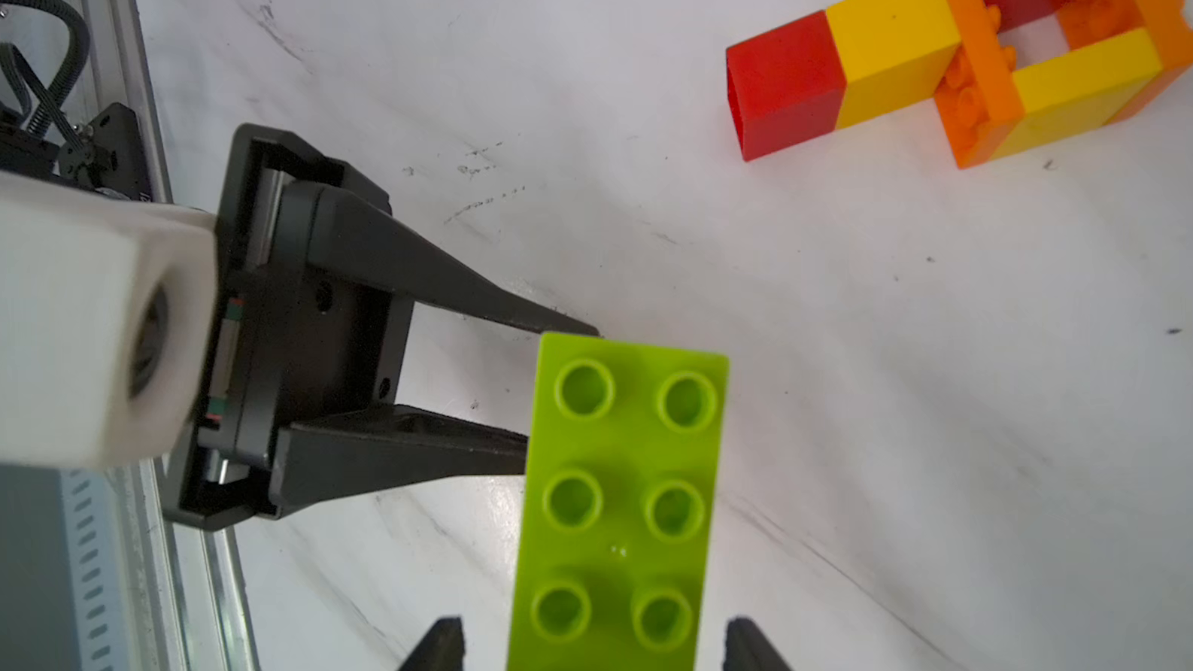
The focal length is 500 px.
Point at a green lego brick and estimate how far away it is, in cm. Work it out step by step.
Position in the image: (626, 402)
Opposite edges: (521, 537), (706, 559)
Apparent span = sqrt((706 - 521)**2 + (559 - 537)**2) = 186 px
Real span ~ 2.8 cm
Distance from the camera = focal length * real span / apparent span = 500 * 2.8 / 186 = 7.5 cm
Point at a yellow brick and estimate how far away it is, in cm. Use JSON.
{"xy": [897, 35], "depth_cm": 18.6}
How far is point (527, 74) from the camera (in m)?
0.270
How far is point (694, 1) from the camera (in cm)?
24.6
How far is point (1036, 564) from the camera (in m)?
0.179
